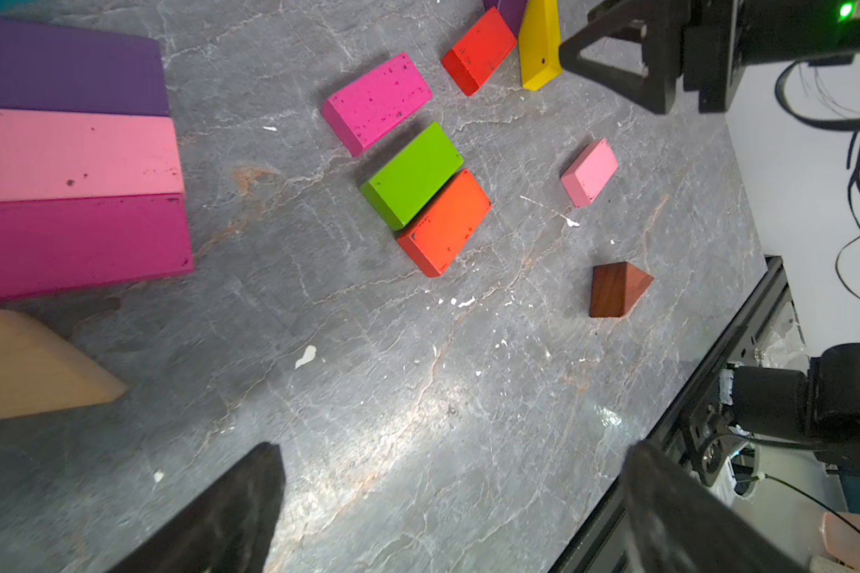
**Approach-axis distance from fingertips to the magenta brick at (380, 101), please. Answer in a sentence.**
The along-axis distance from the fingertips to the magenta brick at (380, 101) works out to 14.7 centimetres.

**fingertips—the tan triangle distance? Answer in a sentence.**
The tan triangle sits 12.1 centimetres from the gripper's fingertips.

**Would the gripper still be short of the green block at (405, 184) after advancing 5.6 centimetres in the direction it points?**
yes

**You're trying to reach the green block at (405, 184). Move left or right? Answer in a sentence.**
The lateral correction needed for the green block at (405, 184) is to the left.

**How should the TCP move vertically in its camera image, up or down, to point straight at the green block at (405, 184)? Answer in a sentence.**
Aiming the end effector at the green block at (405, 184) requires, in the camera image, a move up.

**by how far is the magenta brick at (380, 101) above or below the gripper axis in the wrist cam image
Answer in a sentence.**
According to the wrist camera, the magenta brick at (380, 101) sits relative to the claw's center line at 6.7 centimetres up.

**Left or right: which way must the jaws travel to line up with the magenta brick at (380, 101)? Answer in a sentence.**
From the hand's current position, the magenta brick at (380, 101) is to the left.

